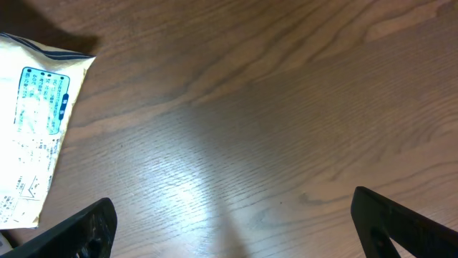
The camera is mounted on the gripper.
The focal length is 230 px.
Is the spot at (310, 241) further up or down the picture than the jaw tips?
down
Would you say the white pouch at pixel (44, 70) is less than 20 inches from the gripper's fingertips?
yes
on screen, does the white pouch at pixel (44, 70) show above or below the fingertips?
above
